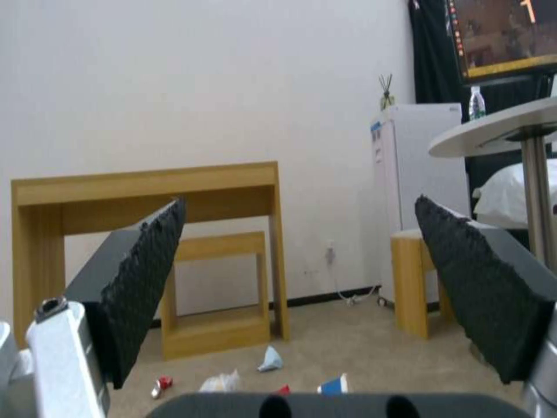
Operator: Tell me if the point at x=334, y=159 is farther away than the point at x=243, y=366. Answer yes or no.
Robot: yes
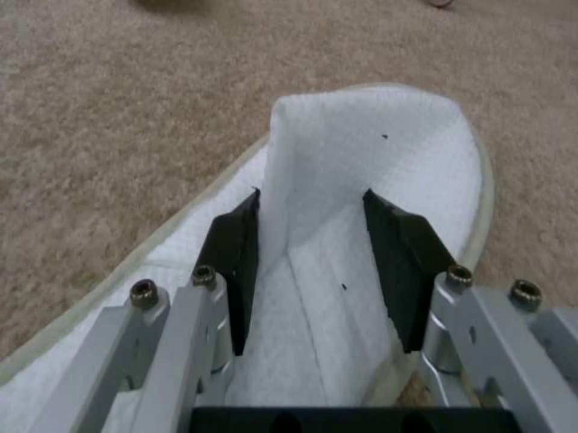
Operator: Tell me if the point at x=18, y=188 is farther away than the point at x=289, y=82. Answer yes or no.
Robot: no
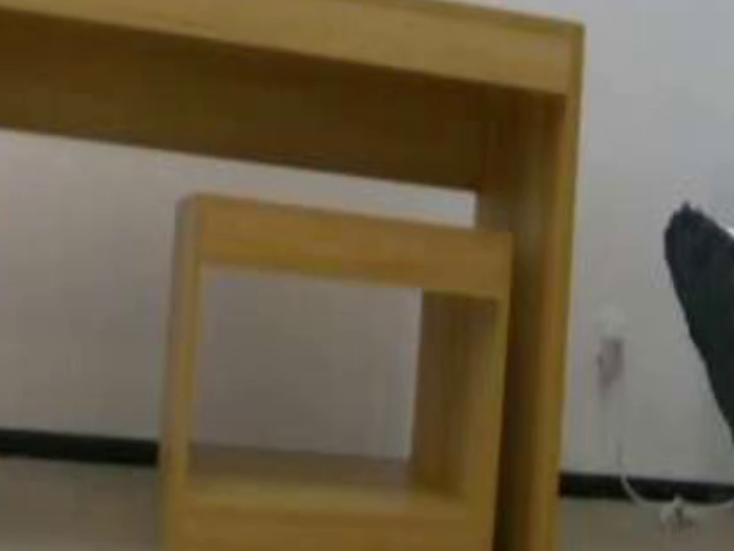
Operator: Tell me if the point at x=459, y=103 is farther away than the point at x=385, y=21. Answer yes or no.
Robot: yes
